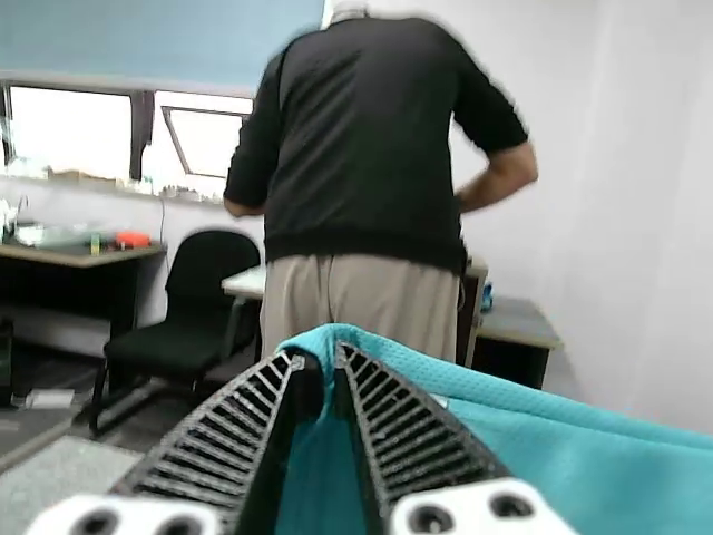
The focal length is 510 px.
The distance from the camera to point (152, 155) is two hundred twenty centimetres.
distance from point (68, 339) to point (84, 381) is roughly thirty-four centimetres
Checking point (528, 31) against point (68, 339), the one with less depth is point (528, 31).
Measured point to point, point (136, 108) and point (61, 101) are forty-two centimetres apart.
